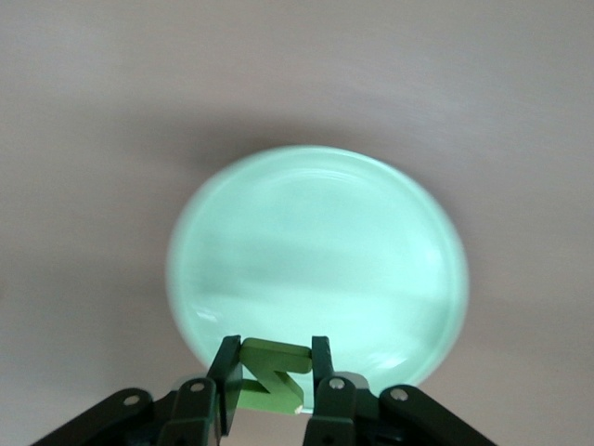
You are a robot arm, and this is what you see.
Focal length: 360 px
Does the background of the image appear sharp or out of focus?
Out of focus
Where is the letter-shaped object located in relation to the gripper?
Between the gripper's jaws
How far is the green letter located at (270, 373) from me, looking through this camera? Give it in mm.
148mm
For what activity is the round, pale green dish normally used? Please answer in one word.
Eating
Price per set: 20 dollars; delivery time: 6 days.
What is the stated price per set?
The stated price per set is 20 dollars.
